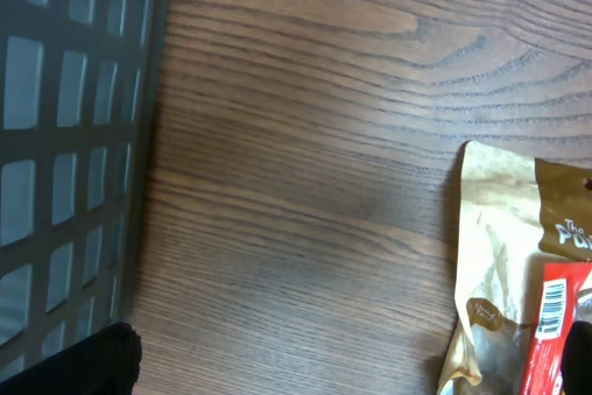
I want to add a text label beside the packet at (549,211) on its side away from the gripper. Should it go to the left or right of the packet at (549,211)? right
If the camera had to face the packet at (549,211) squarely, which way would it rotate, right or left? right
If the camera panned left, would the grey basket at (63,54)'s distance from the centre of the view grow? no
